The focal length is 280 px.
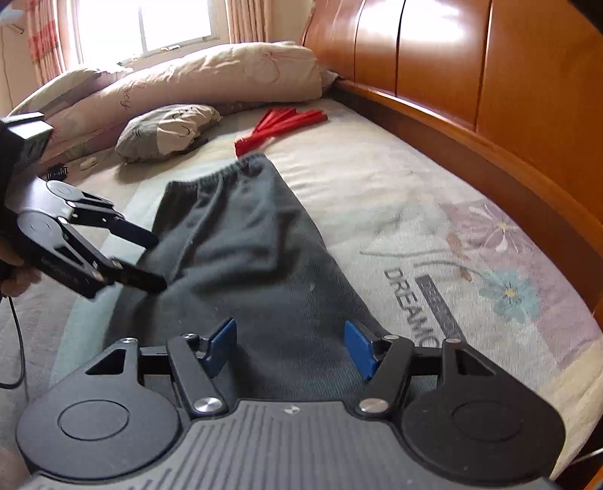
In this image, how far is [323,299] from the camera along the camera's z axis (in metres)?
0.17

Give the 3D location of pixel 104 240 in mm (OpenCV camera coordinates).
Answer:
(-240, -24, 301)

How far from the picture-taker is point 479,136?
10.75 inches

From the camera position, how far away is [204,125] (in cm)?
57.0

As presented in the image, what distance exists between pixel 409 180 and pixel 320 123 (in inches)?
12.60

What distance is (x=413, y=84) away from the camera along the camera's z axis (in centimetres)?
41.9

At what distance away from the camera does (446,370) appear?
2.47 inches

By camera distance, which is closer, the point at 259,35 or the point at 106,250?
the point at 106,250

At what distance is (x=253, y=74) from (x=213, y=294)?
72.0cm

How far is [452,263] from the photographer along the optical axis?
0.688ft

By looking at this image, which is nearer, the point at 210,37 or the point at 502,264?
the point at 502,264

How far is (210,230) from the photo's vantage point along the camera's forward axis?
0.806 ft

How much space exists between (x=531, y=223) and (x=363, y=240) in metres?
0.21

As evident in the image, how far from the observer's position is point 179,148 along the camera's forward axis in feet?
1.62

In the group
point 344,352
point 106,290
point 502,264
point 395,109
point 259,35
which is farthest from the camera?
point 259,35

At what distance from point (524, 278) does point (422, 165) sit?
243 mm

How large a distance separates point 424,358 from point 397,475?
0.05 metres

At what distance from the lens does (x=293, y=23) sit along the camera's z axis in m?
1.71

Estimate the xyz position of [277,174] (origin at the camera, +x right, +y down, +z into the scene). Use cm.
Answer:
(-1.6, -8.9, 28.6)

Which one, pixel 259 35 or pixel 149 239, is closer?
pixel 149 239

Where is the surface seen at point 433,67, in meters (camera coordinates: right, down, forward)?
(0.238, -0.323, 0.348)

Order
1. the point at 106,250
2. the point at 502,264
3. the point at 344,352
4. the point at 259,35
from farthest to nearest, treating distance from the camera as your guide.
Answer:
the point at 259,35 > the point at 106,250 > the point at 502,264 > the point at 344,352

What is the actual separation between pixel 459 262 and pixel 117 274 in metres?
0.27
